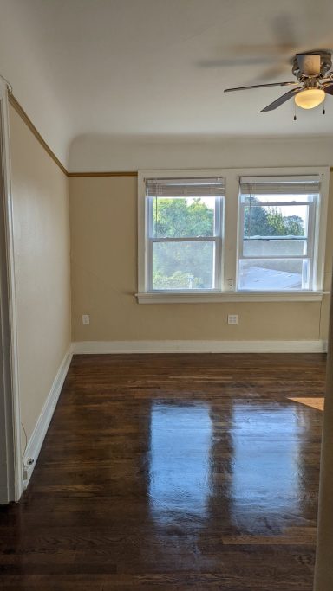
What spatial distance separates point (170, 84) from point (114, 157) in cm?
149

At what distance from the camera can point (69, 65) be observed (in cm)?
221

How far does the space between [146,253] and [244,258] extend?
3.89 feet

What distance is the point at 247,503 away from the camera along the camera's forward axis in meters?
1.74

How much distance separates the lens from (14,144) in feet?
5.89

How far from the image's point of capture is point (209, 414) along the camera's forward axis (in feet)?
8.62

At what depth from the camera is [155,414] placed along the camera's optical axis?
2641 mm

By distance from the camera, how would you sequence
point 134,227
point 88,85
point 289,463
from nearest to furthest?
point 289,463
point 88,85
point 134,227

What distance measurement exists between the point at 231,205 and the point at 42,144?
222 centimetres

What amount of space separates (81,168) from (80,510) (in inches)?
132

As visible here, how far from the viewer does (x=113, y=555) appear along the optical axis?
1.44 meters

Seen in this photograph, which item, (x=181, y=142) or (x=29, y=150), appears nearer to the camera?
(x=29, y=150)

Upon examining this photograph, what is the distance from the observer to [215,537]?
1529mm

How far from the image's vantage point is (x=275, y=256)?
13.3ft

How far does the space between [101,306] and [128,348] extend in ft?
2.00

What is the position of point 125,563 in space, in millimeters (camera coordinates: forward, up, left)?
(1404, -1117, 171)

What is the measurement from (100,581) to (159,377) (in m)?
2.06

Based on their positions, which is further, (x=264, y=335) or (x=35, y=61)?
(x=264, y=335)

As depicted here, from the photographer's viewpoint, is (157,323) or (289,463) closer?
(289,463)

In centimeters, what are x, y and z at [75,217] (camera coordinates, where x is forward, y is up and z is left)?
(393, 91, 105)

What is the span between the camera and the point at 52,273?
9.53ft

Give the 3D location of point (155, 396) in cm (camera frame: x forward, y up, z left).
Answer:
(294, -88, 9)

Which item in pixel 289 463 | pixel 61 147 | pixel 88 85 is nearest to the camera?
pixel 289 463
